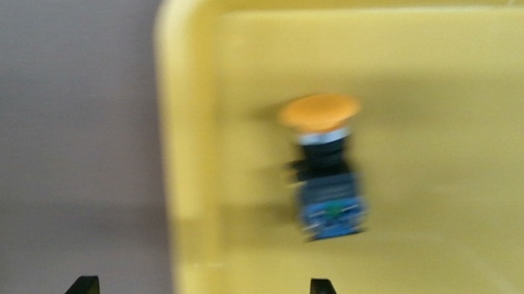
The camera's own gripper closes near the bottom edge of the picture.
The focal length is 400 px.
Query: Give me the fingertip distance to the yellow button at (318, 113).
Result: 10.3 cm.
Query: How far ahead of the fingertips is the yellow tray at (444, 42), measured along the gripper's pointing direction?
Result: 7.1 cm.
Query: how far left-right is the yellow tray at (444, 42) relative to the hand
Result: Right by 12.9 cm.
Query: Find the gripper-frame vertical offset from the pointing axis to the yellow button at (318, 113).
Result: Up by 7.1 cm.
